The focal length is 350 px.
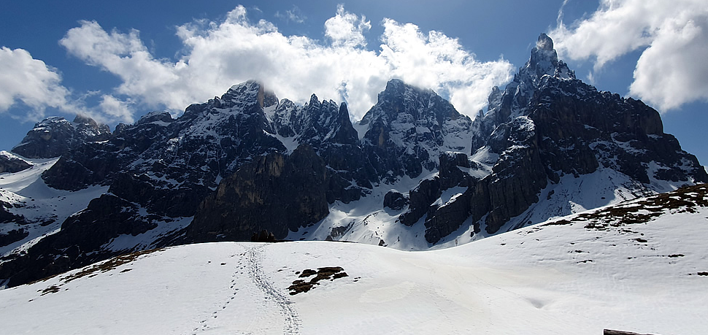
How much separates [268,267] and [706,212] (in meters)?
46.0

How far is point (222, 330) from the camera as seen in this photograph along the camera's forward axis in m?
17.7

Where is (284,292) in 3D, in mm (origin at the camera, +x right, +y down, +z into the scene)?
(-4592, 8603, 24573)

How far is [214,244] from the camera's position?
46962 mm

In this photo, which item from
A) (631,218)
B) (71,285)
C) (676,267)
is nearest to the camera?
(676,267)

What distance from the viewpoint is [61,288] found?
1213 inches

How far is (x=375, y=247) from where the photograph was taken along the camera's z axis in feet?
147

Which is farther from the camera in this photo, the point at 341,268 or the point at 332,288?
the point at 341,268

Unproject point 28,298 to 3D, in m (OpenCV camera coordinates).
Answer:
(-23.97, 9.88, 29.07)

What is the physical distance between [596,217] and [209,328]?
45.0 meters

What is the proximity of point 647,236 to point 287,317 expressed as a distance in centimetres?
3442

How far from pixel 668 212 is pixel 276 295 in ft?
144

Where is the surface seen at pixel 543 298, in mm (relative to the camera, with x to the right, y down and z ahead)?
(13676, 9481, 23534)

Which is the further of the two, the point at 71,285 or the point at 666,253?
the point at 71,285

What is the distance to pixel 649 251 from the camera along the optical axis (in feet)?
91.5

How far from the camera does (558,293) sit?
24.8 meters

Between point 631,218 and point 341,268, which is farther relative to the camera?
point 631,218

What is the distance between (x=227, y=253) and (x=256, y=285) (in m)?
14.1

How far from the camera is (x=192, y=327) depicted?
1867 centimetres

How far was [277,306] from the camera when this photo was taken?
21709 mm

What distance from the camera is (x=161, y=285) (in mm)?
28066

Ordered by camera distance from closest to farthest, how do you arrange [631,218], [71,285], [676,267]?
[676,267] → [71,285] → [631,218]

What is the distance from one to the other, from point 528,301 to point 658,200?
38.0 metres
